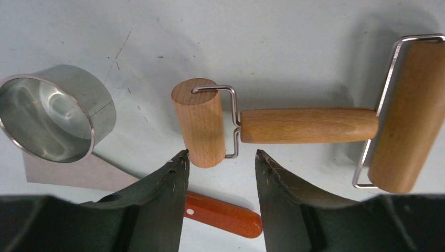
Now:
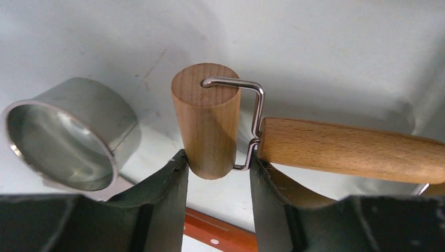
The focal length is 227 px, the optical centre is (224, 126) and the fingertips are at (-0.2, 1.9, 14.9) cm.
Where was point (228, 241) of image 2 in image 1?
[201, 209]
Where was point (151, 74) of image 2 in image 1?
[120, 54]
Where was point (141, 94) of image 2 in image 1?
[113, 74]
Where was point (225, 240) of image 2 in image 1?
[199, 208]
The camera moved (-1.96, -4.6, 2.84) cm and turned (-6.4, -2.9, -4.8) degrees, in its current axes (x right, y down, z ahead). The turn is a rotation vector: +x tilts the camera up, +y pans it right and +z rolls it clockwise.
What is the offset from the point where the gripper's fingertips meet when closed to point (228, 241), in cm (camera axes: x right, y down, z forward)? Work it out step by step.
Same point in image 1: (201, 209)
Lens distortion: small
Corrected for the turn = (201, 209) rotated by (6.4, 2.9, 4.8) degrees = (208, 179)
Disparity in y = 179 - 241 = -62 px
Pixels from centre = 179 - 126 = 53 px
Depth = (focal length · move down - pixels from centre · move ahead) / disparity = (227 · (-4.6) - 53 · 2.84) / (-62) = (-1044.2 - 150.52) / (-62) = -1194.72 / (-62) = 19.3 cm
Right of the camera ≈ 0.3 cm
Down from the camera ≈ 10.0 cm
From the fingertips = (right, down, depth) - fingertips = (0.3, 10.0, 19.3) - (-0.2, 1.9, 14.9) = (0.5, 8.1, 4.4) cm
Between the fingers? no
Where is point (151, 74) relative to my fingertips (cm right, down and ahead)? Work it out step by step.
Same point in image 1: (120, 54)
Lens distortion: small
Corrected for the turn = (120, 54) rotated by (6.4, 2.9, 4.8) degrees = (137, 19)
Disparity in y = 19 - 74 = -55 px
Pixels from centre = 19 - 126 = -107 px
Depth = (focal length · move down - pixels from centre · move ahead) / disparity = (227 · (-4.6) - (-107) · 2.84) / (-55) = (-1044.2 - (-303.88)) / (-55) = -740.32 / (-55) = 13.5 cm
Right of the camera = (x - centre x) · depth / focal length = (151 - 224) · 13.5 / 227 = -4.3 cm
Down from the camera = (y - centre y) · depth / focal length = (74 - 126) · 13.5 / 227 = -3.1 cm
From the fingertips = (right, down, depth) - fingertips = (-4.3, -3.1, 13.5) - (-0.2, 1.9, 14.9) = (-4.1, -5.0, -1.4) cm
Between the fingers? no
